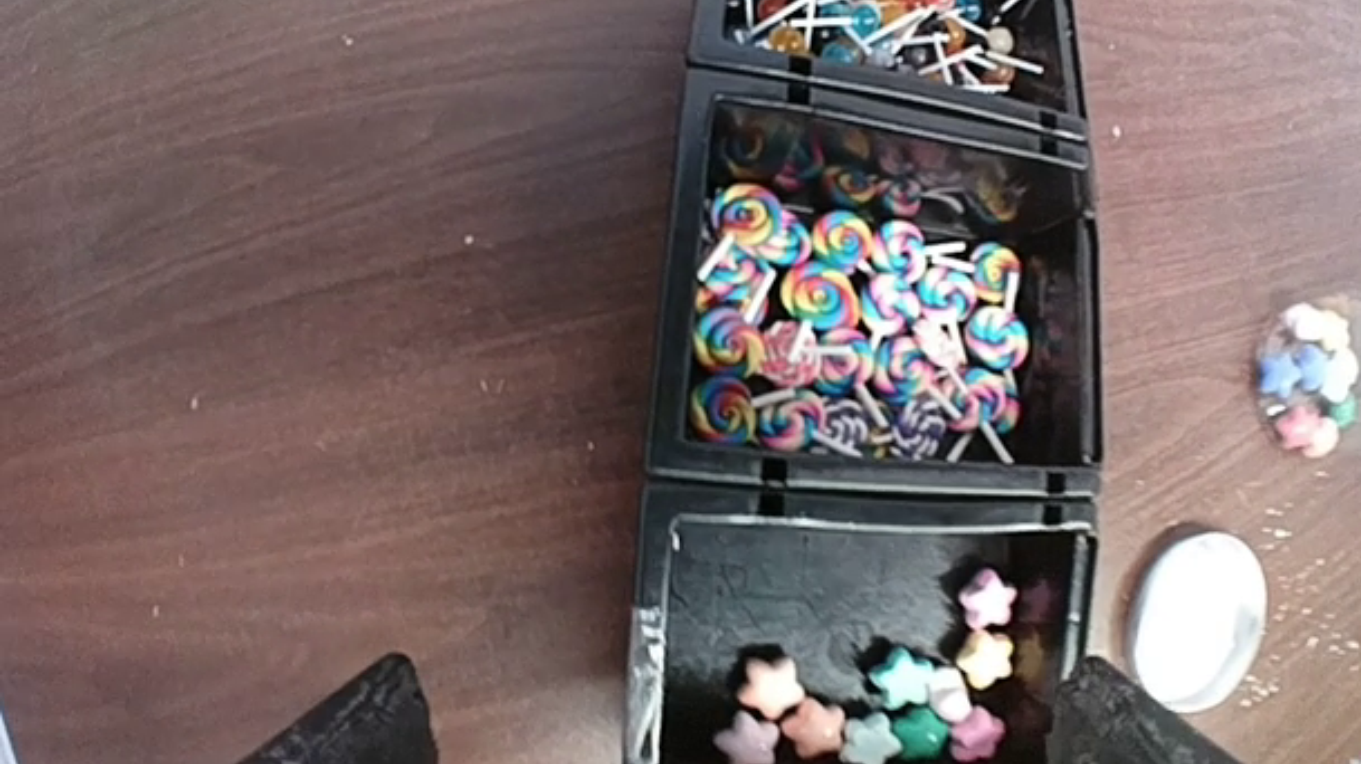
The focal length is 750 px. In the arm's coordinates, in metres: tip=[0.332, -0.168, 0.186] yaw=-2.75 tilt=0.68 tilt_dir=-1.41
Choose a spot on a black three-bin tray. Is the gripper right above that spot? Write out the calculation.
Black three-bin tray: at (821, 550)
Where the gripper would land: (671, 610)
Offset right in the picture ≈ 0.064 m
Offset up in the picture ≈ 0.010 m
Picture right, in the arm's axes = (cos(yaw), sin(yaw)) = (cos(-2.75), sin(-2.75)) = (-0.924, -0.382)
Picture up, in the arm's axes = (-sin(yaw), cos(yaw)) = (0.382, -0.924)
Move = offset right * picture right + offset up * picture up = 0.064 * (-0.924, -0.382) + 0.010 * (0.382, -0.924) = (-0.055, -0.034) m
Goal = tip + move = (0.332, -0.168) + (-0.055, -0.034) = (0.277, -0.202) m
Distance to move = sqrt((-0.055)^2 + (-0.034)^2) = 0.065 m
Lined up (within 0.02 m)? 0.065 >= 0.02, so no
